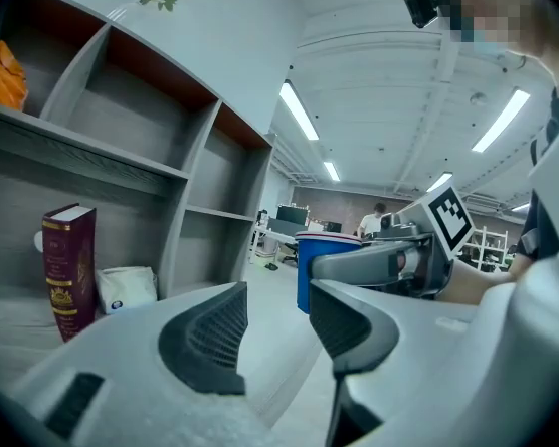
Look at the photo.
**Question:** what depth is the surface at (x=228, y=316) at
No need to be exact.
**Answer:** Depth: 77 mm.

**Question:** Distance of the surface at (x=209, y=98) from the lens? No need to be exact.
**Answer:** Maybe 289 mm.

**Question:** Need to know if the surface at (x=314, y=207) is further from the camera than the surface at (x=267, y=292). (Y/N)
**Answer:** Y

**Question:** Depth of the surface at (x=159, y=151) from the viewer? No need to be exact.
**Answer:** That's 311 mm.

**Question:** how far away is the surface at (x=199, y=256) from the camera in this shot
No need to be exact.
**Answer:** It's 501 mm away.

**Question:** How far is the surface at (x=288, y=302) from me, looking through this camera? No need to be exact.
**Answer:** That's 1867 mm.

